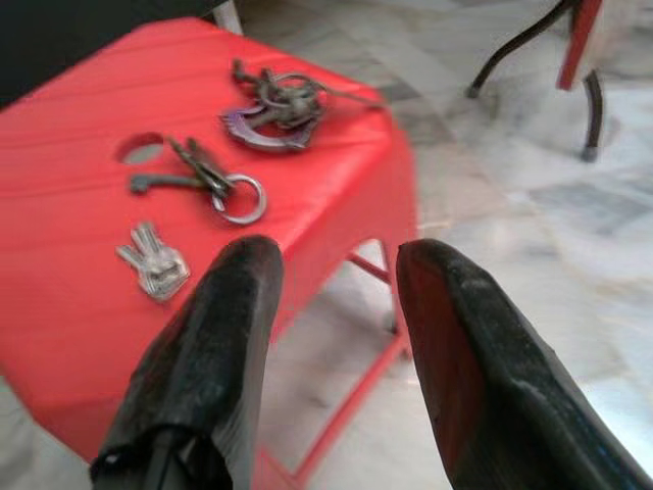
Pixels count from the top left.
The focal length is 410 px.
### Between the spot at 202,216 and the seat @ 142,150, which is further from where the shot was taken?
the seat @ 142,150

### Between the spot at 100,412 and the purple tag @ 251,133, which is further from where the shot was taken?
the purple tag @ 251,133

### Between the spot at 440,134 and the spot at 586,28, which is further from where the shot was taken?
the spot at 440,134

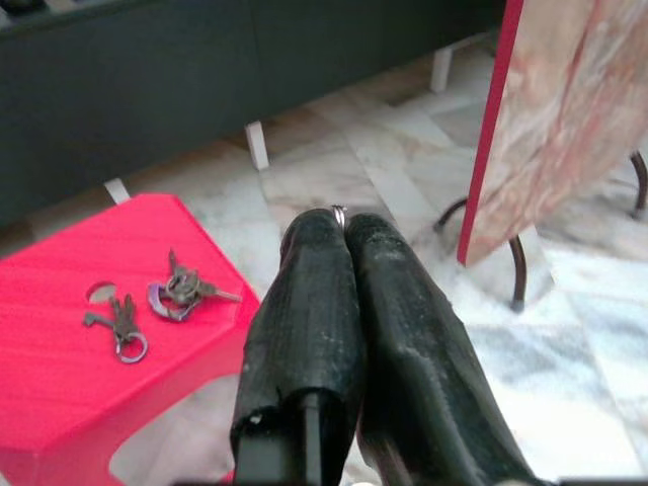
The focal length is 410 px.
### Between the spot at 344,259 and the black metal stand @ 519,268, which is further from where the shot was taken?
the black metal stand @ 519,268

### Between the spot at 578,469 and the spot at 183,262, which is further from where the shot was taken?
the spot at 578,469

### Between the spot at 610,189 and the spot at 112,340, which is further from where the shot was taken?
the spot at 610,189

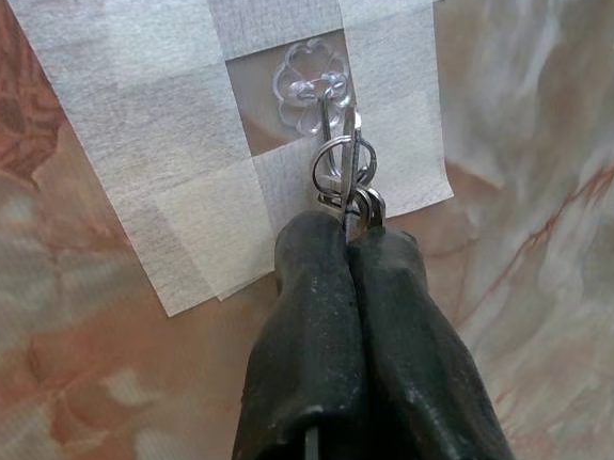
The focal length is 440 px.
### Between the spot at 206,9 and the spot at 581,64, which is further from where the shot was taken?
the spot at 581,64

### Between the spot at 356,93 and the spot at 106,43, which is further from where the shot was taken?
the spot at 356,93

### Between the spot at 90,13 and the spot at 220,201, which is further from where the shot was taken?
the spot at 220,201

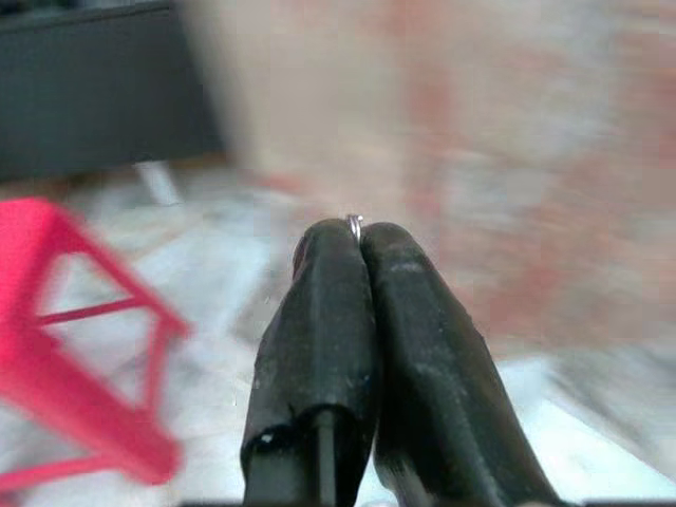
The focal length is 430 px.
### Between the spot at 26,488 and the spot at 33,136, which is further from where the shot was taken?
the spot at 33,136

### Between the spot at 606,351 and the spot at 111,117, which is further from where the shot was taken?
the spot at 111,117

